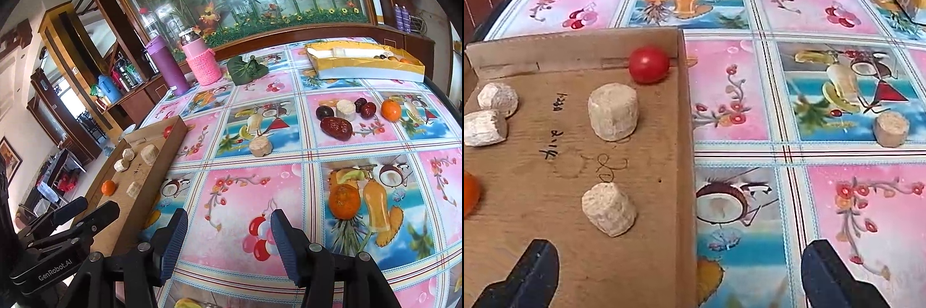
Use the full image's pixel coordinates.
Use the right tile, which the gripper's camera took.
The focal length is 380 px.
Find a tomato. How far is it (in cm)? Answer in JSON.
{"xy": [649, 63], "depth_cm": 29.3}
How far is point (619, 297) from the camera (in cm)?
18.4
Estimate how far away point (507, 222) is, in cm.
21.6
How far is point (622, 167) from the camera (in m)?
0.245
